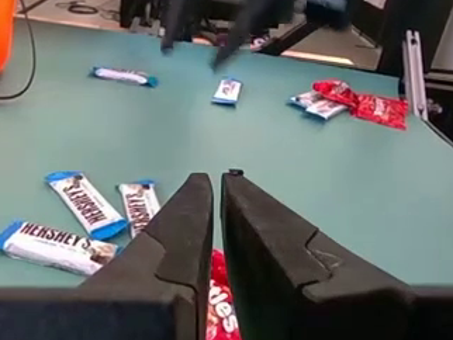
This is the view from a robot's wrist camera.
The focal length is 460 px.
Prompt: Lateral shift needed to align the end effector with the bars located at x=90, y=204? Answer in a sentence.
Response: The TCP must translate sideways to align with the bars located at x=90, y=204, by 77 millimetres left.

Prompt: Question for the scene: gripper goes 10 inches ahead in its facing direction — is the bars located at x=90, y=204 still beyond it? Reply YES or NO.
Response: NO

